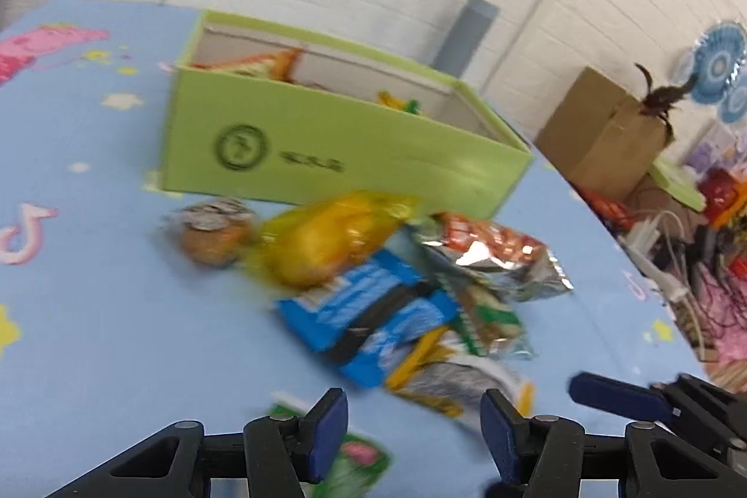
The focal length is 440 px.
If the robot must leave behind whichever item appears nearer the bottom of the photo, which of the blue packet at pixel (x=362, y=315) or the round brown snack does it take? the round brown snack
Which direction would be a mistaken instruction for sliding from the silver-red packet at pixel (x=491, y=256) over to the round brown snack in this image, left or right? right
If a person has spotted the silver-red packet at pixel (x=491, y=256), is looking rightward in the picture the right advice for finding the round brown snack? no
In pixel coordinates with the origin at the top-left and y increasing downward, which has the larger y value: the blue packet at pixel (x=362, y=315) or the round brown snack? the blue packet
